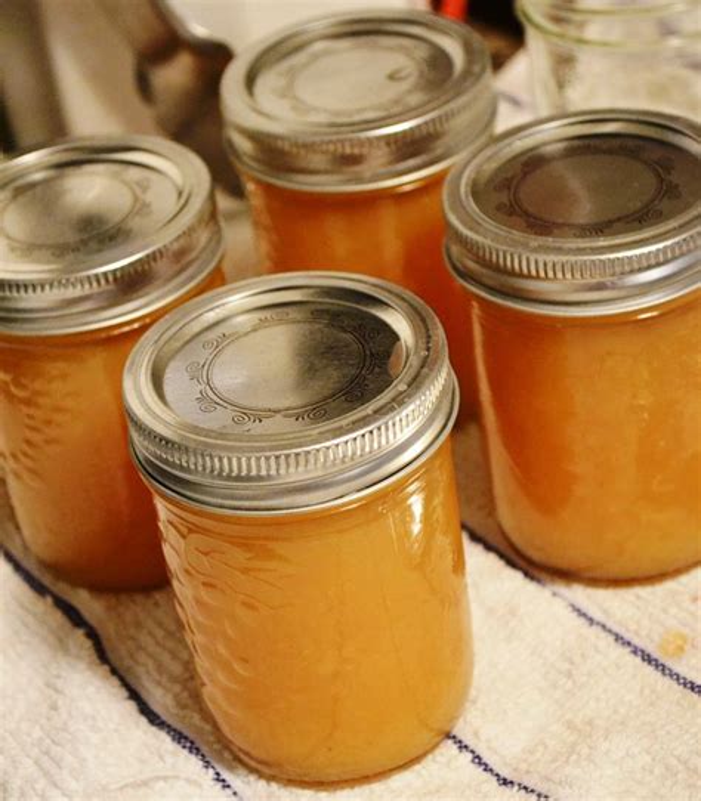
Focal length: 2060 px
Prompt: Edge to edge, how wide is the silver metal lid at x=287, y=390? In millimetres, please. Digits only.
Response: 72

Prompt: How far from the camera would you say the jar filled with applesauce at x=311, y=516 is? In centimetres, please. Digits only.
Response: 44.4

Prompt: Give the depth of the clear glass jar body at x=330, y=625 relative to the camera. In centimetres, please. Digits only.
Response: 46.2

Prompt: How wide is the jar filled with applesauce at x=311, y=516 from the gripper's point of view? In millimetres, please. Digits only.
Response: 66

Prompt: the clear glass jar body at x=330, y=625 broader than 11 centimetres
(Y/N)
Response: N

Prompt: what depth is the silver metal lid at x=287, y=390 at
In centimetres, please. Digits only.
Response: 46.4

